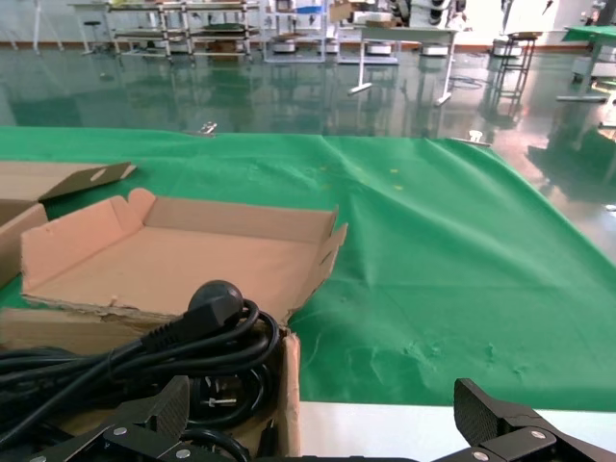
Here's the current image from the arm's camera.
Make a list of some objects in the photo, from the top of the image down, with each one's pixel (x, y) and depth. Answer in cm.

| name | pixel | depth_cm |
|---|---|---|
| white workbench | [447, 37] | 247.0 |
| open cardboard box | [22, 184] | 51.9 |
| green tablecloth | [450, 265] | 38.9 |
| open cardboard box | [117, 268] | 35.7 |
| black power cable | [221, 333] | 24.2 |
| black power cable | [198, 436] | 21.0 |

